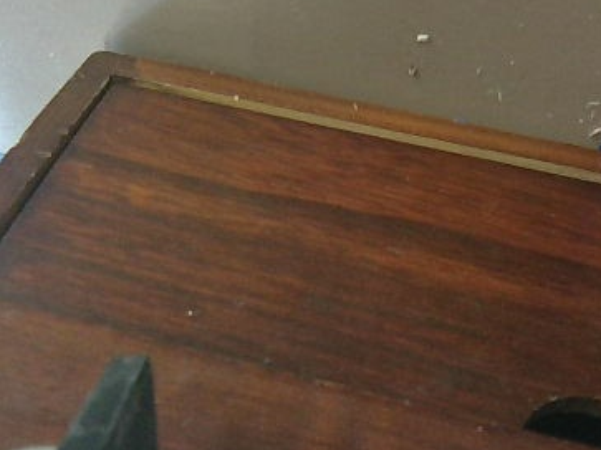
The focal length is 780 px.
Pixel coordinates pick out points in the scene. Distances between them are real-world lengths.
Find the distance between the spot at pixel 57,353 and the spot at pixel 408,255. roughly 9.7 cm
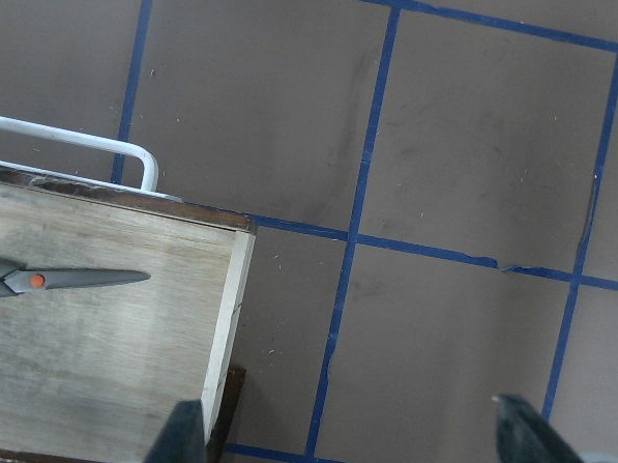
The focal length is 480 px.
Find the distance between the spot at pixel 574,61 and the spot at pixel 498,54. roughly 7.9 cm
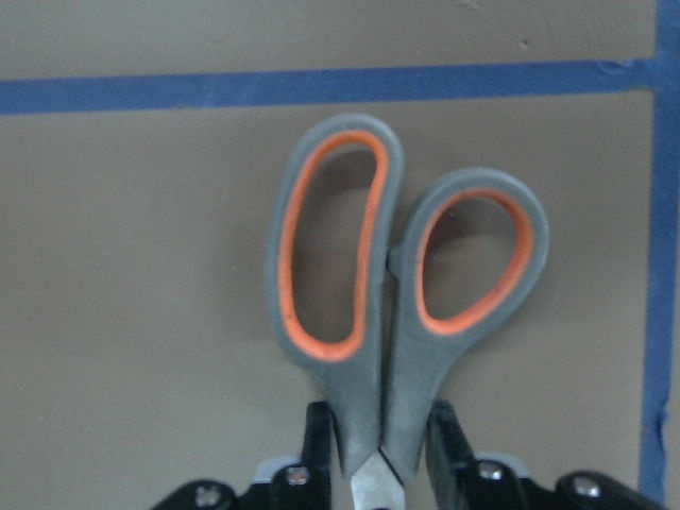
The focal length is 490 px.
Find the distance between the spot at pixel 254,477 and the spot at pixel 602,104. roughly 16.3 cm
